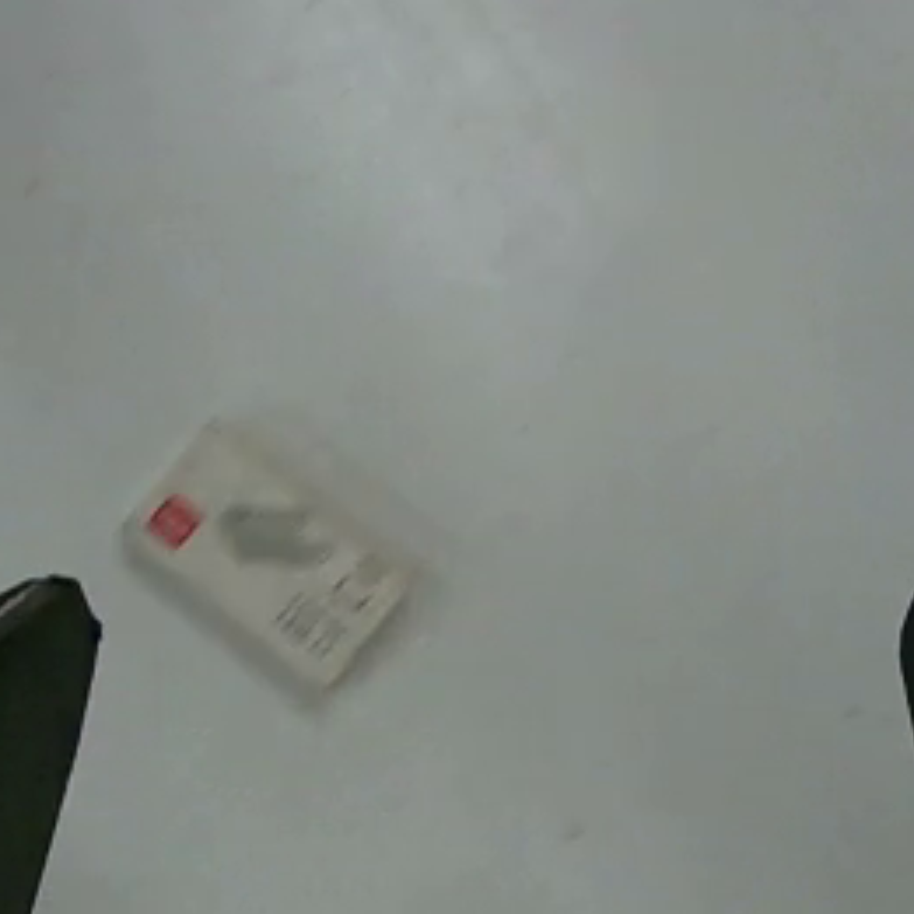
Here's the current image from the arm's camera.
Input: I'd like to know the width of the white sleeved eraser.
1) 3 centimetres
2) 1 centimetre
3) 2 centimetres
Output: 1) 3 centimetres
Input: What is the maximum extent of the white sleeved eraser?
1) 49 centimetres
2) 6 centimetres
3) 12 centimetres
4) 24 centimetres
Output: 2) 6 centimetres
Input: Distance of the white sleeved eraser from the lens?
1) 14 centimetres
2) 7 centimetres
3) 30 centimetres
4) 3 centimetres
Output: 3) 30 centimetres
